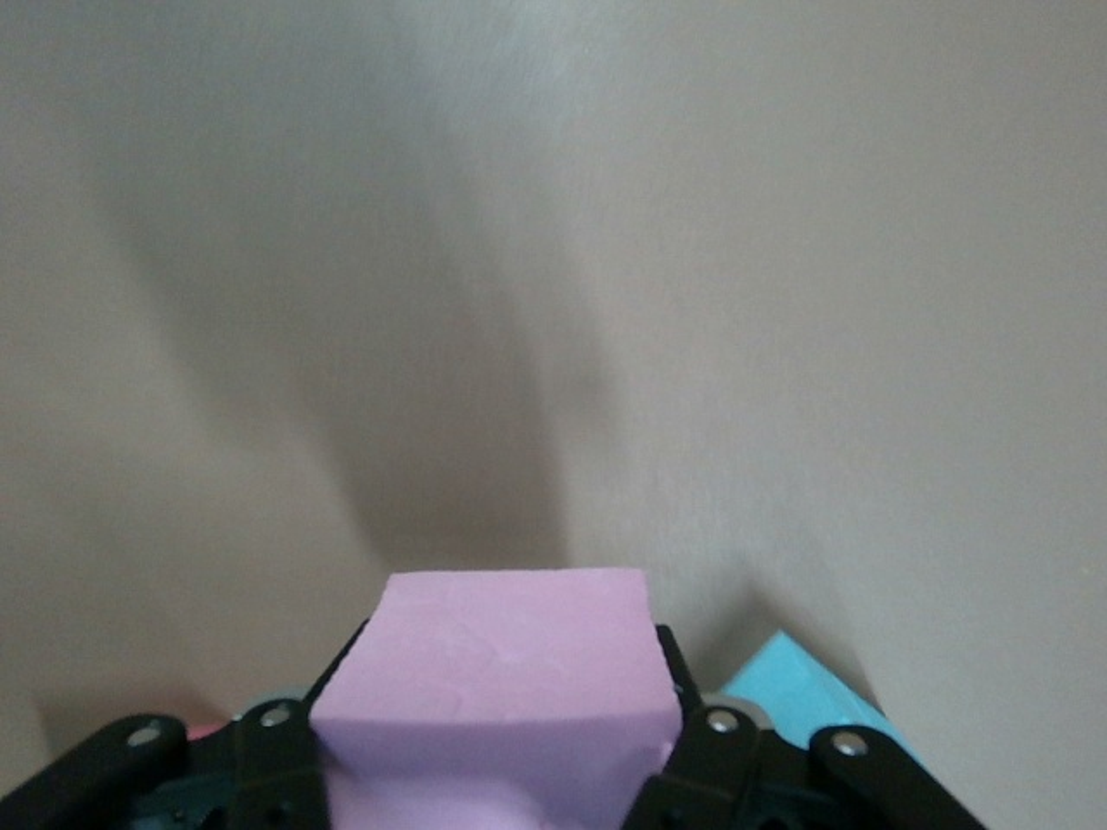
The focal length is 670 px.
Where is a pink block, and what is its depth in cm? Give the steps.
Pixel: (486, 683)
Endpoints: (317, 703), (675, 697)
Apparent size = sqrt((675 - 317)^2 + (703 - 697)^2) = 358 px
Actual size ≈ 6.2 cm
Depth = focal length * actual size / apparent size = 670 * 6.2 / 358 = 11.6 cm
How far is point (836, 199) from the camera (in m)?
0.229
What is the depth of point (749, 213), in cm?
23.0
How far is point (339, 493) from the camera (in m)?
0.245
